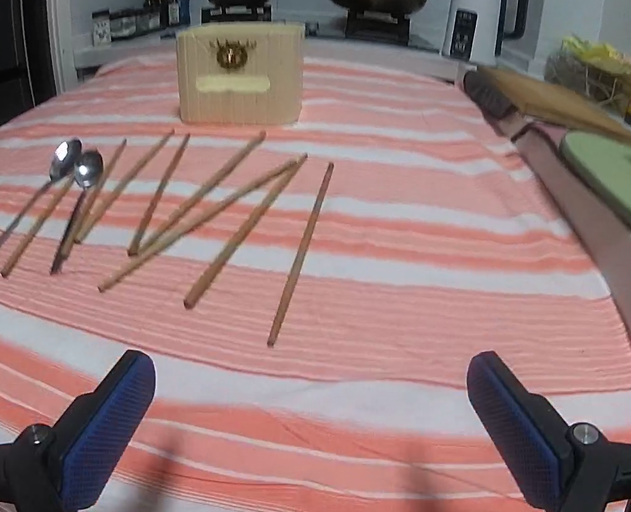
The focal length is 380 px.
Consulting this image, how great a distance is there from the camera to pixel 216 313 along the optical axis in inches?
8.84

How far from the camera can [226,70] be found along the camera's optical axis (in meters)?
0.422

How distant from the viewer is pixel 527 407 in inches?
3.12

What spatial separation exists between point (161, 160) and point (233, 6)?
887 mm

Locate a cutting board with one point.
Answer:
(545, 97)

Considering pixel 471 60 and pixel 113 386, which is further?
pixel 471 60

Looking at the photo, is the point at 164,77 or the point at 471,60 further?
the point at 471,60

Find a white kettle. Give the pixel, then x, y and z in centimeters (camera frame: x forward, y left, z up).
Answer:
(480, 14), at (66.7, -37.5, 53.7)

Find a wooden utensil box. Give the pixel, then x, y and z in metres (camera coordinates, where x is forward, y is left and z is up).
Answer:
[242, 73], at (0.427, 0.090, 0.226)

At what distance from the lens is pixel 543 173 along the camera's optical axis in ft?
1.183

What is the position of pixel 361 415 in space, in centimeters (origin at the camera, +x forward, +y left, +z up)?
(17.3, -2.2, -7.8)

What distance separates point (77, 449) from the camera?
0.063m

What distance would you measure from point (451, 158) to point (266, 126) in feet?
0.772

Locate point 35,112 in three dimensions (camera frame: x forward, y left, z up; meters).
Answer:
(0.545, 0.540, 0.270)

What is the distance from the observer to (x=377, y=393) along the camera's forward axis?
185 millimetres

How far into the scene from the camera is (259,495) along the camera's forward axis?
5.36 inches

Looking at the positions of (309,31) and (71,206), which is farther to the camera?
(309,31)

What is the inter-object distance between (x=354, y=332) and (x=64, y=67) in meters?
1.090

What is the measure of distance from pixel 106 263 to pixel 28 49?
1.023 metres

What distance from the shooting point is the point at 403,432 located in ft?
0.546
